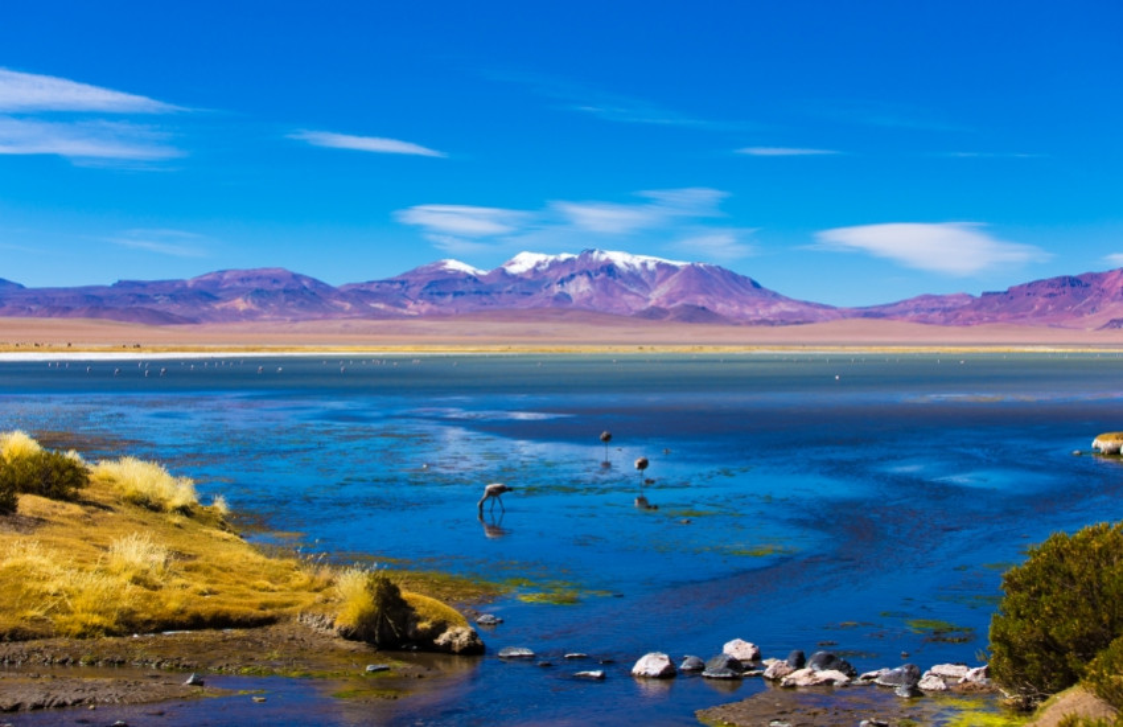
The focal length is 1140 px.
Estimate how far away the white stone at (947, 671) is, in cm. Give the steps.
Opposite edges: (929, 669), (968, 672)
Real span: about 36.0 cm
Span in pixels = sqrt((968 - 929)^2 + (672 - 669)^2) = 39 px
Distance = focal length * real span / span in pixels = 1140 * 36.0 / 39 = 1052.3 cm
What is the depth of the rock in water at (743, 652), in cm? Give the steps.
Opposite edges: (724, 643), (760, 659)
Real span: about 39.2 cm
Span in pixels = sqrt((760 - 724)^2 + (659 - 643)^2) = 39 px
Distance = focal length * real span / span in pixels = 1140 * 39.2 / 39 = 1145.8 cm
